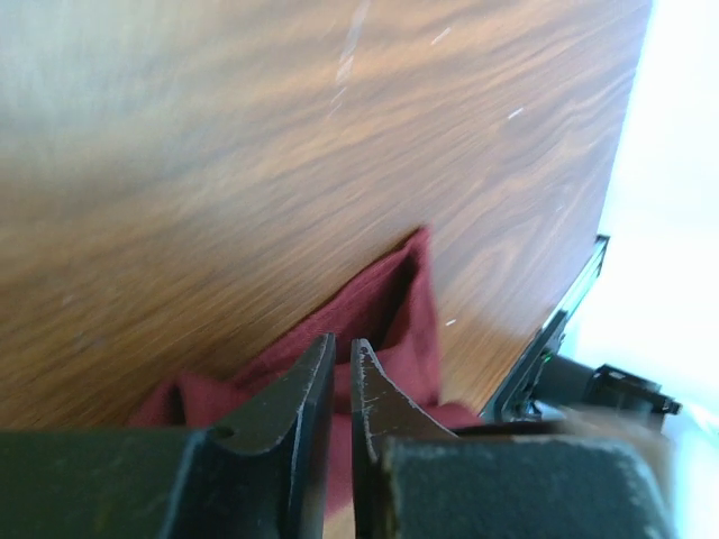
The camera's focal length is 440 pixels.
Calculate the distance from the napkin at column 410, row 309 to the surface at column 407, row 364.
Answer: about 0.036 m
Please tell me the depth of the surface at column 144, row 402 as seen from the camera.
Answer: about 0.129 m
